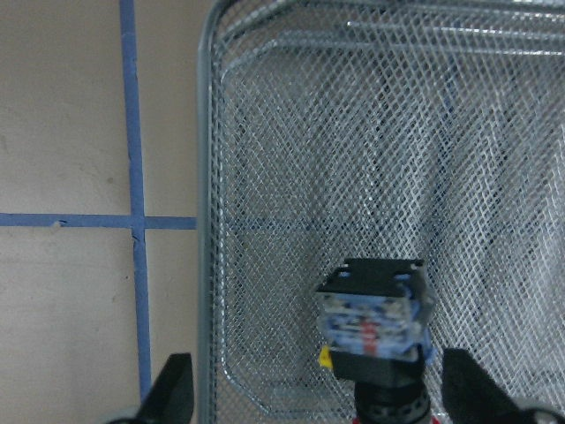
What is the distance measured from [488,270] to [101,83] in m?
0.313

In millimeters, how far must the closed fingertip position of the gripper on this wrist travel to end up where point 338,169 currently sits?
169

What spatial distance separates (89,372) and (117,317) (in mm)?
56

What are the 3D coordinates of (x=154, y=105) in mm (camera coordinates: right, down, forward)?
(-93, -77, 297)

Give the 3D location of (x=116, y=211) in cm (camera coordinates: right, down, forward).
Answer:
(-12.7, 0.0, 31.2)

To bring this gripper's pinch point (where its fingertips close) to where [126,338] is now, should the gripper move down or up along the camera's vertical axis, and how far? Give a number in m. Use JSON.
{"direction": "down", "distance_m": 0.046}

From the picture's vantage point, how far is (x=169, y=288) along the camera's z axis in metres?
0.329

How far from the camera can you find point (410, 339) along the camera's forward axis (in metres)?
0.202

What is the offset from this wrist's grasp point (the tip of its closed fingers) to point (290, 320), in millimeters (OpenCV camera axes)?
(-7, 28, 165)

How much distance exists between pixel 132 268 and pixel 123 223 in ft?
0.121

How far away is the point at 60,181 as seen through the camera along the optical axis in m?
0.304

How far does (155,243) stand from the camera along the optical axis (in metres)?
0.320

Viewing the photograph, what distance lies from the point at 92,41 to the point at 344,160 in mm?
195

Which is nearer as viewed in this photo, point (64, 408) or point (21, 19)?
point (21, 19)

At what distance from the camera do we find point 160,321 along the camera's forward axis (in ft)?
1.098

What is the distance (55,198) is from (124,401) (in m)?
0.180

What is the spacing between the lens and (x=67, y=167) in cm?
30.2

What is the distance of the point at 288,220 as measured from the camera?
31.1cm

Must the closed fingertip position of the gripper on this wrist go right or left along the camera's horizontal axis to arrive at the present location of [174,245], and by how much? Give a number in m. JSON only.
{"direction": "left", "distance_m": 0.098}

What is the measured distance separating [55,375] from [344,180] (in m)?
0.286

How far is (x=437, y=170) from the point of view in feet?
0.963

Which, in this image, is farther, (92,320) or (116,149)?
(92,320)

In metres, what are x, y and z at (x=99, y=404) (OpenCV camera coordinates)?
(-0.157, 0.163, 0.348)

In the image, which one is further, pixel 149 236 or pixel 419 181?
pixel 149 236

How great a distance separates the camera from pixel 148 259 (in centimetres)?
32.2
